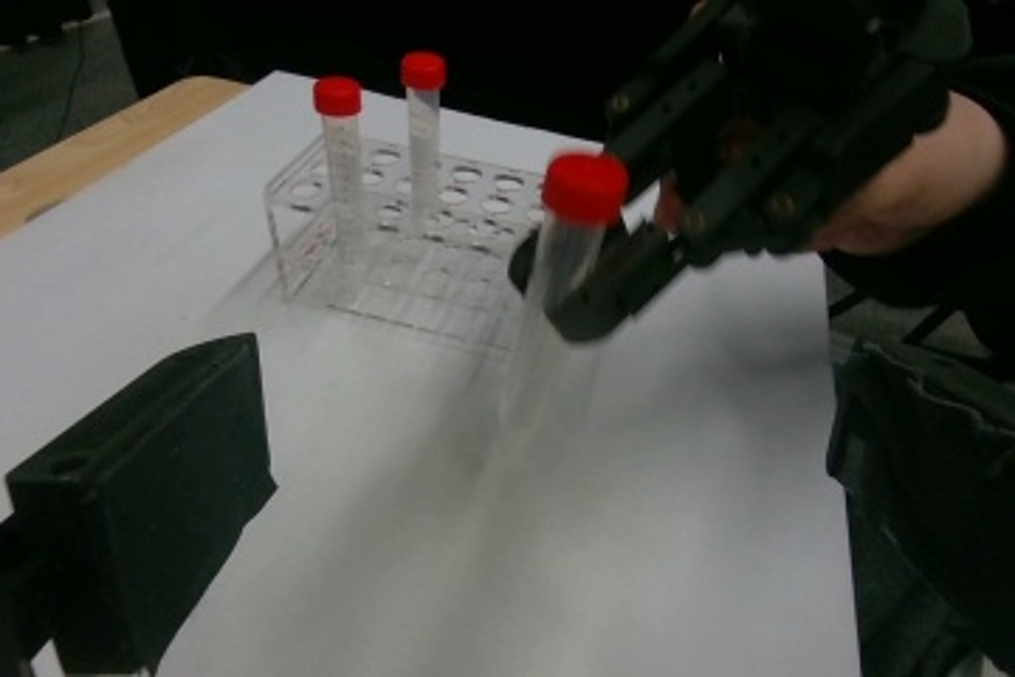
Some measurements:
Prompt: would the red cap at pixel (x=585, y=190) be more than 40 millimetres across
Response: No

